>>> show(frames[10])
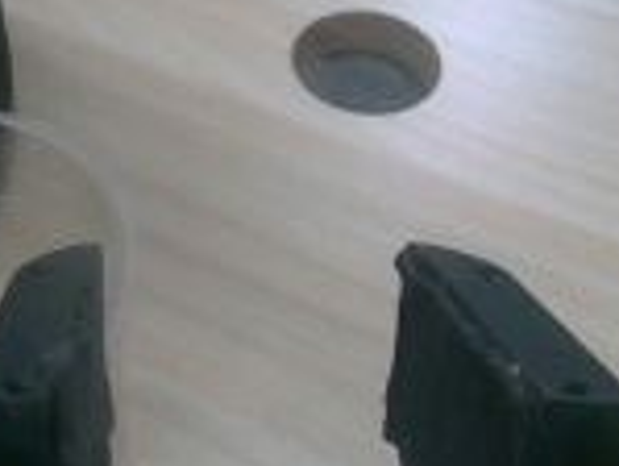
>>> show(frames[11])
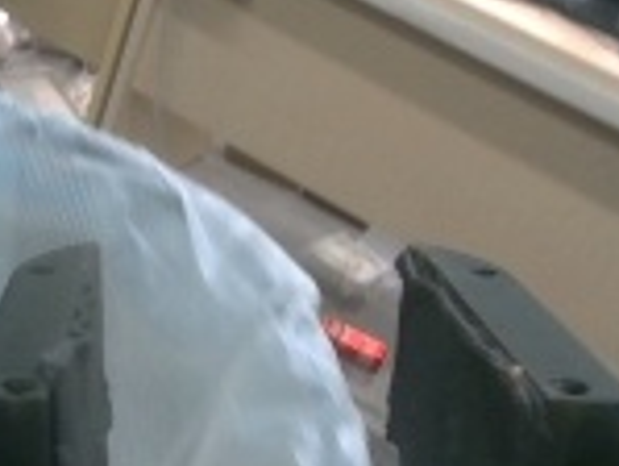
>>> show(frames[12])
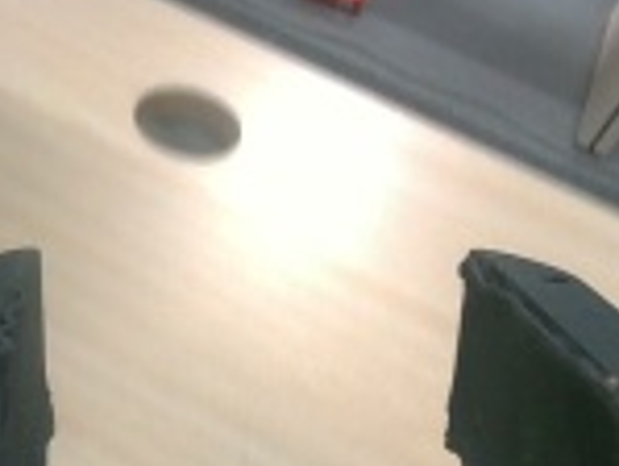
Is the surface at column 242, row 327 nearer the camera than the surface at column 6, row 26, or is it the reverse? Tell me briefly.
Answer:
I'd say the surface at column 242, row 327.
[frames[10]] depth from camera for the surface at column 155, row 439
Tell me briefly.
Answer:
It's 22.4 cm away.
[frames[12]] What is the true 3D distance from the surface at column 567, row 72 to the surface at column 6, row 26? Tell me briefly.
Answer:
I get 161.6 cm.
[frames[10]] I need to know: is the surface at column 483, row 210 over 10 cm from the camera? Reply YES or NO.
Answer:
YES
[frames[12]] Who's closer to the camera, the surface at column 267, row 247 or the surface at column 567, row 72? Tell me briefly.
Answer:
I'd say the surface at column 267, row 247.
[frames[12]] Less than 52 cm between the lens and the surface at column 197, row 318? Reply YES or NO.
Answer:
YES
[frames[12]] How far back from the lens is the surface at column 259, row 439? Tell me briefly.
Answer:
30.5 cm or so.
